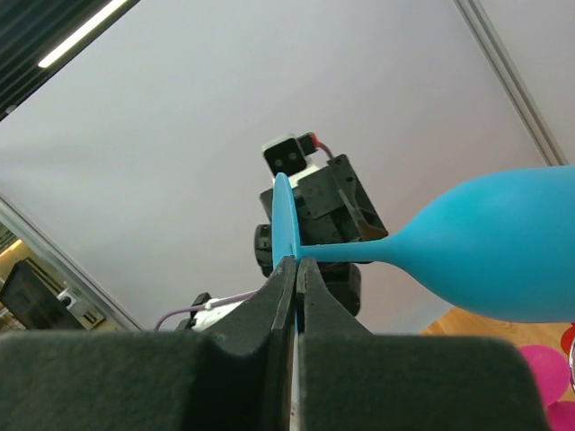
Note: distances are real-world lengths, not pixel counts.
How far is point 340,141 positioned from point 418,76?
218mm

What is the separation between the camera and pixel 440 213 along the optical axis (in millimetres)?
178

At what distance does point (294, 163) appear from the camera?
440 millimetres

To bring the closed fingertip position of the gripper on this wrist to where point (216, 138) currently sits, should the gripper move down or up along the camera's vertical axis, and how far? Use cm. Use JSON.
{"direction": "up", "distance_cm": 18.2}

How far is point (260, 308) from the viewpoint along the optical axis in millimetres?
92

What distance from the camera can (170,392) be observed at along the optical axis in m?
0.031

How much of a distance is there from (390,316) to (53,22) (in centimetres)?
314.4

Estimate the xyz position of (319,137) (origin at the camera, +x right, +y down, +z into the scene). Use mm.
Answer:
(71, -170, 843)

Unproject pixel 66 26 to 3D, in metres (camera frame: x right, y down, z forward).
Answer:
(-1.644, -1.417, 2.986)

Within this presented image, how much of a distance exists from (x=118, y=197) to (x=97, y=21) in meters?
2.945

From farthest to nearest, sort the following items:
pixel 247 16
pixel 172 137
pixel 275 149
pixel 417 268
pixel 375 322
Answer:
pixel 375 322
pixel 172 137
pixel 247 16
pixel 275 149
pixel 417 268

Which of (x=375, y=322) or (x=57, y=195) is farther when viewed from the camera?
(x=375, y=322)

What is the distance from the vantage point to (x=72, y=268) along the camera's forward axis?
34.66 inches

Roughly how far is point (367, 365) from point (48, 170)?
3.148 ft

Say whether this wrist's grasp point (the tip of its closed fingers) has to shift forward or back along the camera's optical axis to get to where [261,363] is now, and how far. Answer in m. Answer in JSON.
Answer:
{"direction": "back", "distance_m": 0.098}

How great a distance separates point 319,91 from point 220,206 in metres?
0.331

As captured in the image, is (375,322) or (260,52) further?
(375,322)

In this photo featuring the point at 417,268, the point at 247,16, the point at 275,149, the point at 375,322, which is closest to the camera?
the point at 417,268

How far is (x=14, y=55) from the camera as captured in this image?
112.54 inches

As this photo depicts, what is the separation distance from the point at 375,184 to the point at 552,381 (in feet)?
1.855

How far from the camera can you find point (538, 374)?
14.74 inches

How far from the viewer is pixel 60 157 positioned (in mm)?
835

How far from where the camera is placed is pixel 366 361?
0.104ft

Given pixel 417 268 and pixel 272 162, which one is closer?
pixel 417 268

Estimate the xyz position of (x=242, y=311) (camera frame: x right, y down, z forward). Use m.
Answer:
(-0.010, 0.023, 0.092)

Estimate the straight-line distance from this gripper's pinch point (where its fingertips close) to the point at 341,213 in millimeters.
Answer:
258

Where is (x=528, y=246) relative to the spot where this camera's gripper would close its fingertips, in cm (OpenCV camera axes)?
(9.6, -0.6, 0.5)
